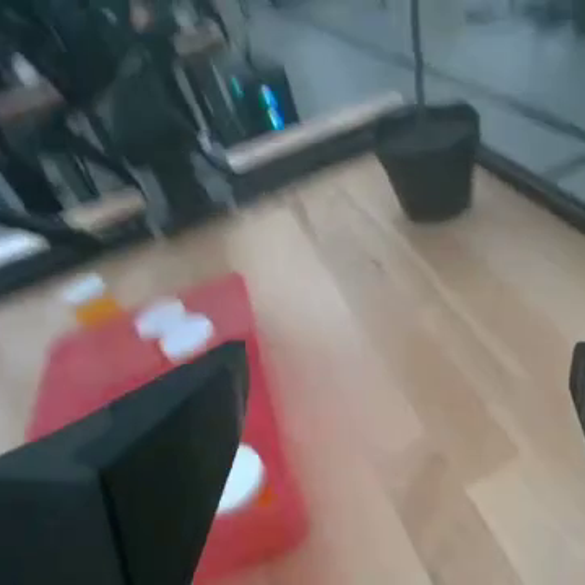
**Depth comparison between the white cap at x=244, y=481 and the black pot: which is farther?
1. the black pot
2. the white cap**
1. the black pot

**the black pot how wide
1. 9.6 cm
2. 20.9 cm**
1. 9.6 cm

